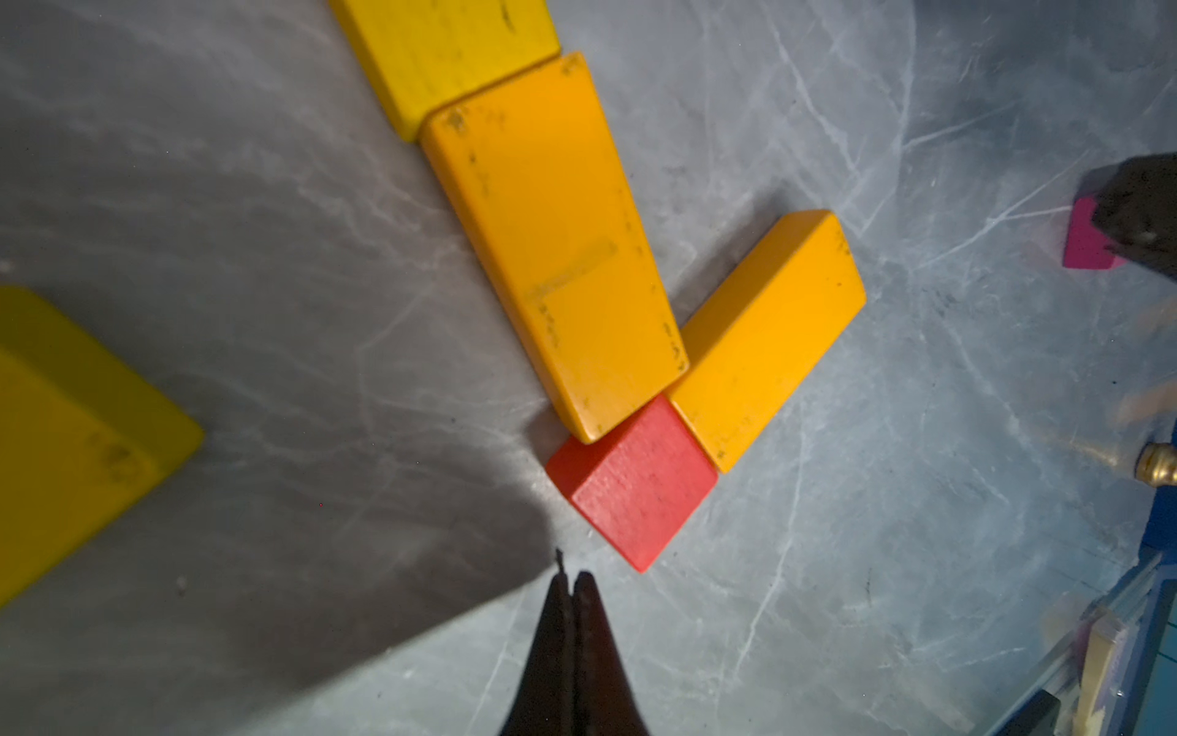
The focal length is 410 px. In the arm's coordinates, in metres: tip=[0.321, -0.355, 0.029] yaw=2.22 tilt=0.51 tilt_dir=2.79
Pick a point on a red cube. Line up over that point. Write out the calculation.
Red cube: at (636, 483)
Spot straight below the gripper: (556, 563)
Error right in the picture ≈ 0.014 m
Error up in the picture ≈ 0.023 m
Picture right, in the arm's axes = (cos(yaw), sin(yaw)) = (cos(2.22), sin(2.22)) = (-0.605, 0.797)
Picture up, in the arm's axes = (-sin(yaw), cos(yaw)) = (-0.797, -0.605)
Move = error right × picture right + error up × picture up = 0.014 × (-0.605, 0.797) + 0.023 × (-0.797, -0.605) = (-0.027, -0.003) m
Target = tip + move = (0.321, -0.355) + (-0.027, -0.003) = (0.294, -0.358) m
Distance to move = √((-0.027)² + (-0.003)²) = 0.027 m
Lined up before the move (within 0.02 m)? 0.027 ≥ 0.02, so no
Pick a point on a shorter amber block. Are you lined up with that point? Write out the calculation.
Shorter amber block: at (772, 330)
Spot straight below the gripper: (556, 563)
Error right in the picture ≈ 0.052 m
Error up in the picture ≈ 0.055 m
Picture right, in the arm's axes = (cos(yaw), sin(yaw)) = (cos(2.22), sin(2.22)) = (-0.605, 0.797)
Picture up, in the arm's axes = (-sin(yaw), cos(yaw)) = (-0.797, -0.605)
Move = error right × picture right + error up × picture up = 0.052 × (-0.605, 0.797) + 0.055 × (-0.797, -0.605) = (-0.075, 0.008) m
Target = tip + move = (0.321, -0.355) + (-0.075, 0.008) = (0.246, -0.347) m
Distance to move = √((-0.075)² + 0.008²) = 0.075 m
Lined up (within 0.02 m)? 0.075 ≥ 0.02, so no
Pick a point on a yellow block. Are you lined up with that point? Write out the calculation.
Yellow block: at (447, 50)
Spot straight below the gripper: (556, 563)
Error right in the picture ≈ -0.024 m
Error up in the picture ≈ 0.100 m
Picture right, in the arm's axes = (cos(yaw), sin(yaw)) = (cos(2.22), sin(2.22)) = (-0.605, 0.797)
Picture up, in the arm's axes = (-sin(yaw), cos(yaw)) = (-0.797, -0.605)
Move = error right × picture right + error up × picture up = -0.024 × (-0.605, 0.797) + 0.100 × (-0.797, -0.605) = (-0.065, -0.080) m
Target = tip + move = (0.321, -0.355) + (-0.065, -0.080) = (0.256, -0.435) m
Distance to move = √((-0.065)² + (-0.080)²) = 0.103 m
Lined up (within 0.02 m)? 0.103 ≥ 0.02, so no
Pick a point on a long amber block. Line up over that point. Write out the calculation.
Long amber block: at (555, 242)
Spot straight below the gripper: (556, 563)
Error right in the picture ≈ -0.006 m
Error up in the picture ≈ 0.073 m
Picture right, in the arm's axes = (cos(yaw), sin(yaw)) = (cos(2.22), sin(2.22)) = (-0.605, 0.797)
Picture up, in the arm's axes = (-sin(yaw), cos(yaw)) = (-0.797, -0.605)
Move = error right × picture right + error up × picture up = -0.006 × (-0.605, 0.797) + 0.073 × (-0.797, -0.605) = (-0.055, -0.049) m
Target = tip + move = (0.321, -0.355) + (-0.055, -0.049) = (0.266, -0.404) m
Distance to move = √((-0.055)² + (-0.049)²) = 0.074 m
Lined up before the move (within 0.02 m)? 0.074 ≥ 0.02, so no
